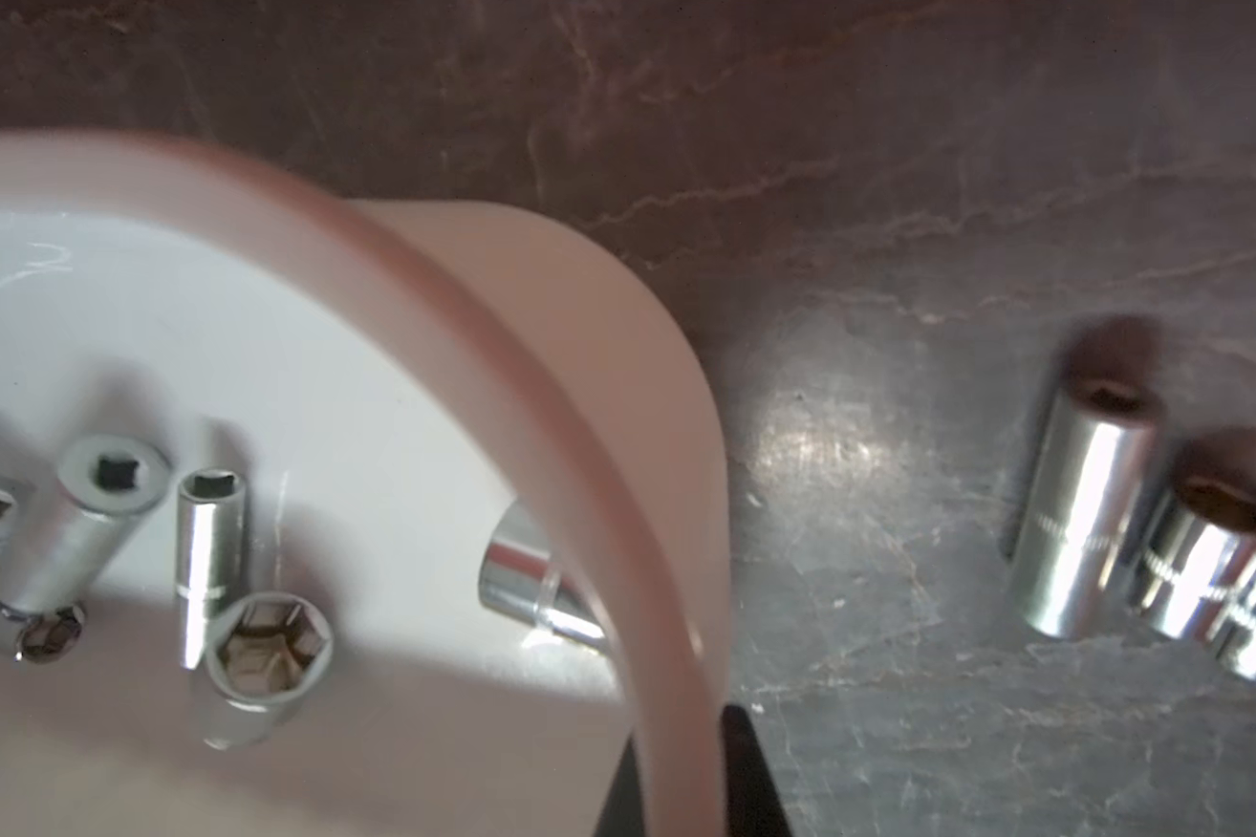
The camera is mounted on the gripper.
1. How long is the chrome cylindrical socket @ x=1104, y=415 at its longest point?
4.9 centimeters.
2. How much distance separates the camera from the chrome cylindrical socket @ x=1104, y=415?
11.0 centimeters.
